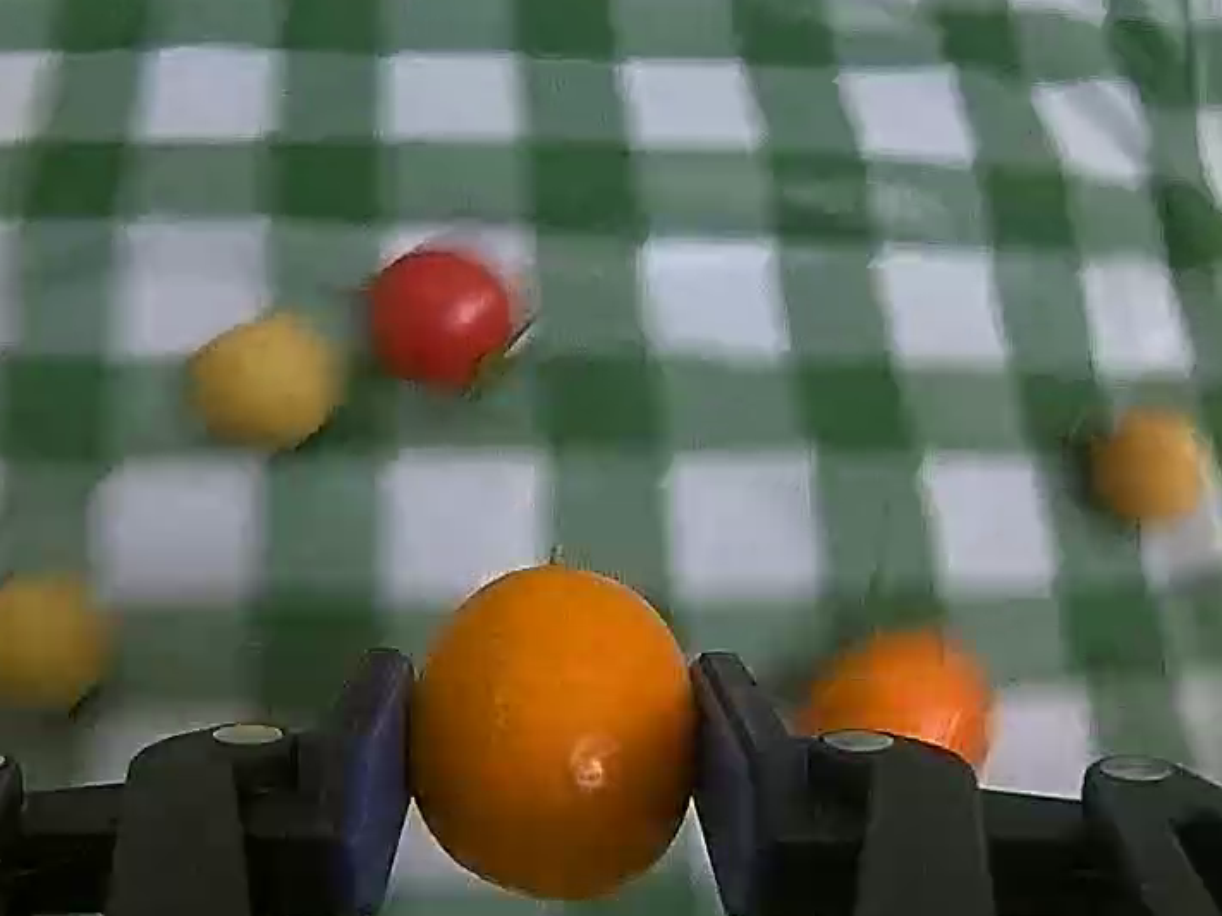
Prompt: To grasp the red tomato at x=442, y=313, what opening width is needed?
Response: 3.2 centimetres.

Prompt: Would you mind estimating how wide the small yellow fruit at x=262, y=382 is?
Response: 3.3 centimetres.

Prompt: In this picture, how far from the camera is the red tomato at x=442, y=313?
Response: 26.9 centimetres.

Prompt: the depth at the small orange fruit at x=920, y=684?
Response: 23.0 centimetres.

Prompt: Not the pixel distance, the real one: how far is the small yellow fruit at x=262, y=382 from the small orange fruit at x=920, y=684?
Response: 14.5 centimetres.

